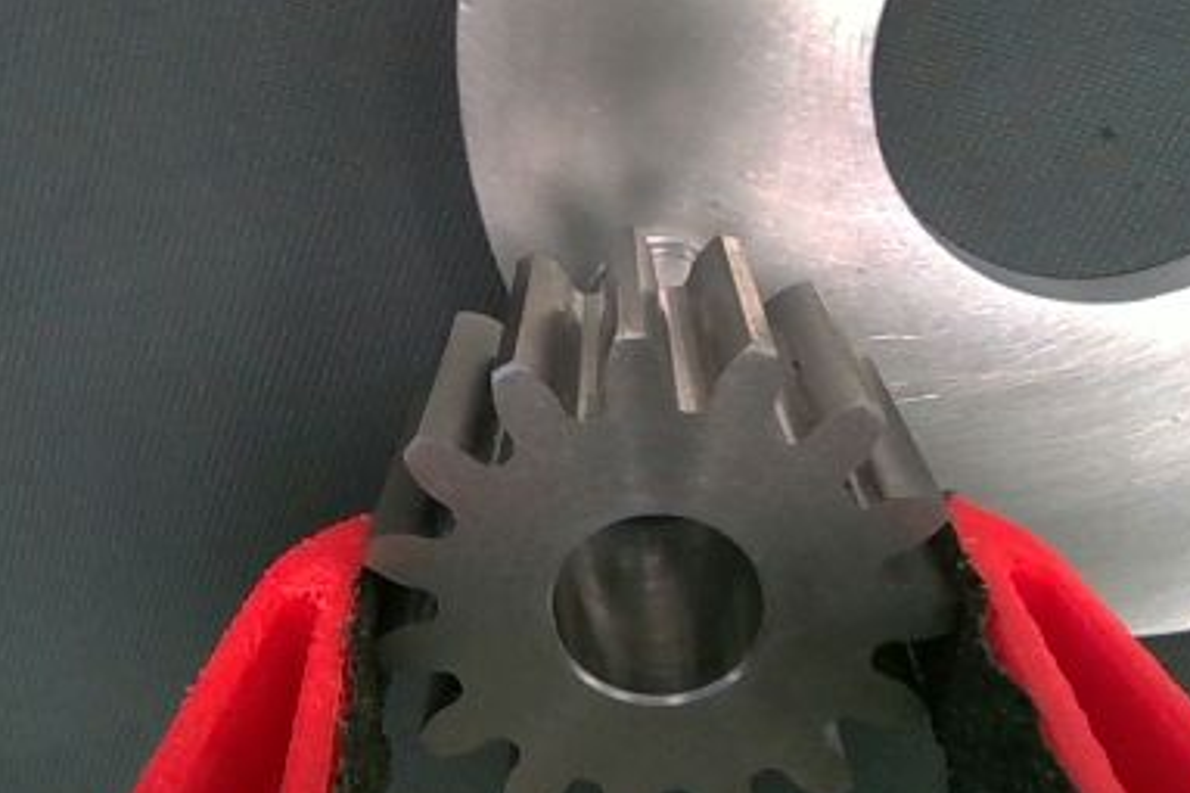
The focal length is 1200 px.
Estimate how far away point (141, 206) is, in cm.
15.1
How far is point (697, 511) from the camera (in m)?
0.08
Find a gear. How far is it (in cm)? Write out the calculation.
Pixel: (681, 486)
Edge pixels: (370, 556), (944, 520)
Size in the image = sqrt((944 - 370)^2 + (556 - 520)^2) = 575 px
True size: about 4.0 cm
Depth = focal length * true size / size in the image = 1200 * 4.0 / 575 = 8.3 cm
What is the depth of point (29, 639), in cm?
17.6
